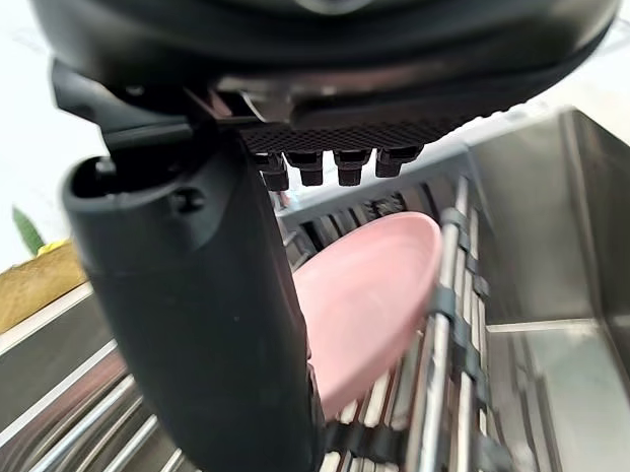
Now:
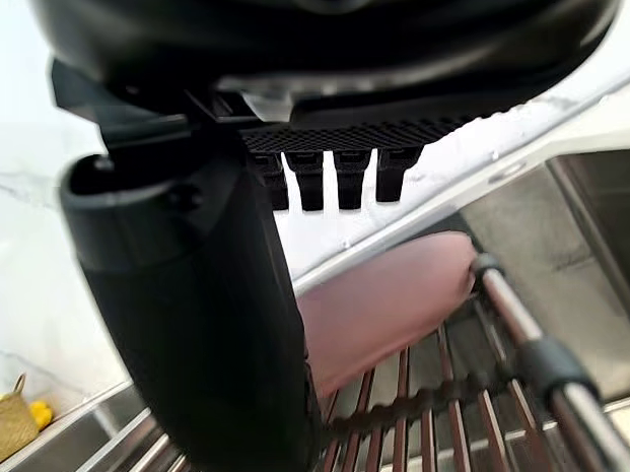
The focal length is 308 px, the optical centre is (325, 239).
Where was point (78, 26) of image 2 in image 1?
on the gripper
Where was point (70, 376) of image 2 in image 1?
hidden
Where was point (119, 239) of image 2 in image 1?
on the gripper
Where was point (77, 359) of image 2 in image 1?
hidden
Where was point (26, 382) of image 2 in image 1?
hidden
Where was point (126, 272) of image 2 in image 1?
on the gripper
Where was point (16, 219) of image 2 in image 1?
hidden
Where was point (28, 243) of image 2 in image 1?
hidden
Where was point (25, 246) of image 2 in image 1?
hidden
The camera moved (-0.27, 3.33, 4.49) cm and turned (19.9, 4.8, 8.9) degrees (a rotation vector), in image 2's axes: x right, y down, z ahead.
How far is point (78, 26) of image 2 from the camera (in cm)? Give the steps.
In image 1: it moves with the camera, so can't triangulate
Depth by eye ≈ 4.2 cm
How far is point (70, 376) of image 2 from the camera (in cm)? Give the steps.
In image 1: hidden, so can't triangulate
Depth by eye ≈ 63.5 cm
